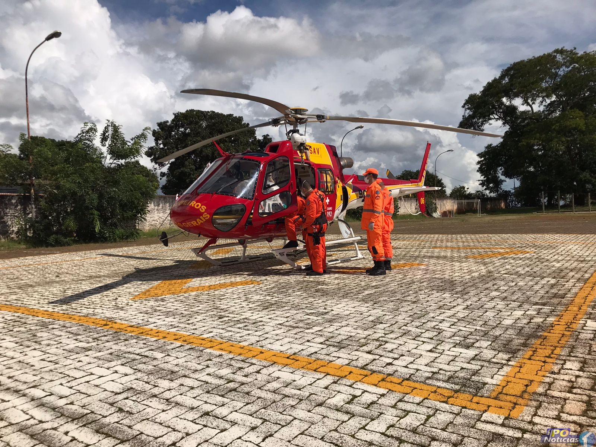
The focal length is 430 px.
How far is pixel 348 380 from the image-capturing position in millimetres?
3416

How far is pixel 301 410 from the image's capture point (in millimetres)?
2957

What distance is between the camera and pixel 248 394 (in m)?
3.23

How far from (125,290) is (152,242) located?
1329 cm

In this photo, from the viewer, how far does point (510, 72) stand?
46.7m

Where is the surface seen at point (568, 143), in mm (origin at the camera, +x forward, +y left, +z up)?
(39281, -24992, 7379)

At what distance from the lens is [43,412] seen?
306 cm

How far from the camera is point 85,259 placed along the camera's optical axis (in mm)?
13547

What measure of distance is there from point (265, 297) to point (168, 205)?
23.1m

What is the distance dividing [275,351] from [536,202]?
5468cm

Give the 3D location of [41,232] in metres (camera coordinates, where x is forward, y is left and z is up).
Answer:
(19.14, 11.56, -0.41)

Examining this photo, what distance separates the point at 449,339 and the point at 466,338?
0.17 m

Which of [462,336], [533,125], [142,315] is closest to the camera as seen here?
[462,336]

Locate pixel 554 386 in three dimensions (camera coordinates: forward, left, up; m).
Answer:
(3.18, -1.92, -1.22)

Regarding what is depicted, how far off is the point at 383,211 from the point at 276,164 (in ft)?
7.86

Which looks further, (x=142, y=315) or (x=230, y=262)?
(x=230, y=262)

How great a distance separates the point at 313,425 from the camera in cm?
275

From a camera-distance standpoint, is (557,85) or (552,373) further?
(557,85)

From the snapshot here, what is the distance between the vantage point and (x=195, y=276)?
9.16 meters

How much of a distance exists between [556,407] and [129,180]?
20.8 meters

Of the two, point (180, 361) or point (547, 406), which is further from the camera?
point (180, 361)

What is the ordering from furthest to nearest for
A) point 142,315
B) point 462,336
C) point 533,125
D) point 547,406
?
point 533,125
point 142,315
point 462,336
point 547,406

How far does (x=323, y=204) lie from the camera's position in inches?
341
